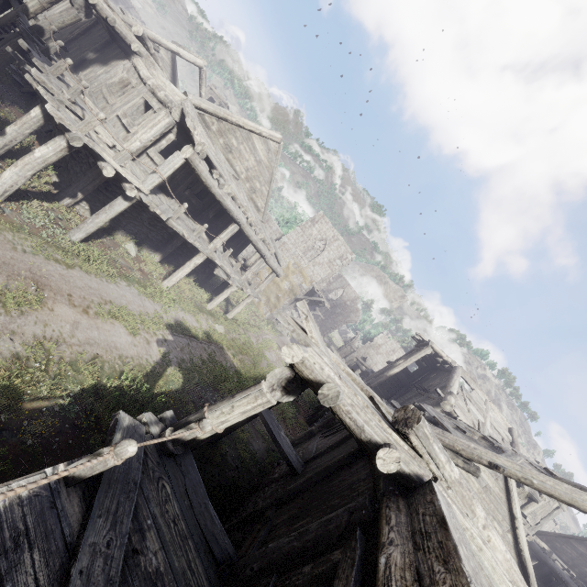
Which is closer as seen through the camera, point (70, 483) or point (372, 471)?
point (70, 483)

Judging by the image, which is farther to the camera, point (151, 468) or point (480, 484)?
point (480, 484)

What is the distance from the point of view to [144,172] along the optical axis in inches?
466

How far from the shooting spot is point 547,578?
21.6 meters

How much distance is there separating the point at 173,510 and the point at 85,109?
494 inches

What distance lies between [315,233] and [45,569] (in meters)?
29.7

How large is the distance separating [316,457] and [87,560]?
6.71 m

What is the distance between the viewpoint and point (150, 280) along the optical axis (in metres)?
13.3

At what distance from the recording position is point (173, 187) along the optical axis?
1312cm

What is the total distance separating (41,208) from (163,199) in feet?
13.4

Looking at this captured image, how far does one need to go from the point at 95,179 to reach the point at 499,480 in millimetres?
19112

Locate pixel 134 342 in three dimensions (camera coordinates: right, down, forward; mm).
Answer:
(-4863, 1499, 8969)

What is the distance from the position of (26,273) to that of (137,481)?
6136mm

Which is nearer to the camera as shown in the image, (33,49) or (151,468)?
(151,468)

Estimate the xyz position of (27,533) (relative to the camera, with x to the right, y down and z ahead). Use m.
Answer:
(-2.34, 2.11, 2.58)

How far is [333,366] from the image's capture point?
17.2 ft

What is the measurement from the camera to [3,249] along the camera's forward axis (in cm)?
676

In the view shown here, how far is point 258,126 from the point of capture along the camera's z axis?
1371 cm

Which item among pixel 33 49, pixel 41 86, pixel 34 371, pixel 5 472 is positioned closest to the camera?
pixel 5 472

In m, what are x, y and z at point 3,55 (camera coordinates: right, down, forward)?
(-10.43, -8.55, 10.55)

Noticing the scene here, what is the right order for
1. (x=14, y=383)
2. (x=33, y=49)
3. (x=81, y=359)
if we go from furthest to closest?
(x=33, y=49), (x=81, y=359), (x=14, y=383)

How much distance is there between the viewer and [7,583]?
2.30 meters

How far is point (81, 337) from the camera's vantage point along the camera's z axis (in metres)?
7.18
